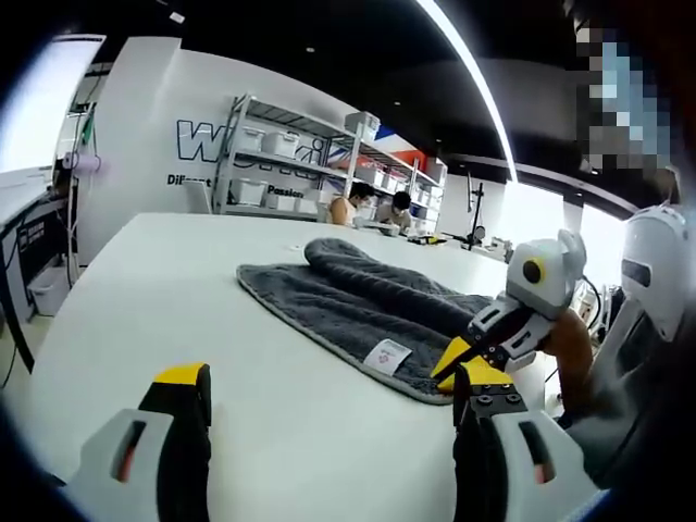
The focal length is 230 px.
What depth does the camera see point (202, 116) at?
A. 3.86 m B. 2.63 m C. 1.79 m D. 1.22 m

C.

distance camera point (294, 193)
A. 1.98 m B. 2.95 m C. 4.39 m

B.

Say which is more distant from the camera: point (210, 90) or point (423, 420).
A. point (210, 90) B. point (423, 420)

A.

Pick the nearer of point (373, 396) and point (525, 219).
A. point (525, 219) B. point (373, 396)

B.

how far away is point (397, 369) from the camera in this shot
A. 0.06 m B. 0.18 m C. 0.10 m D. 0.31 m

B.

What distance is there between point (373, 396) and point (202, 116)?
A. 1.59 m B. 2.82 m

B.

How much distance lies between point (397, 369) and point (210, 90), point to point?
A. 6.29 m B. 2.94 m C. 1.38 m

B.

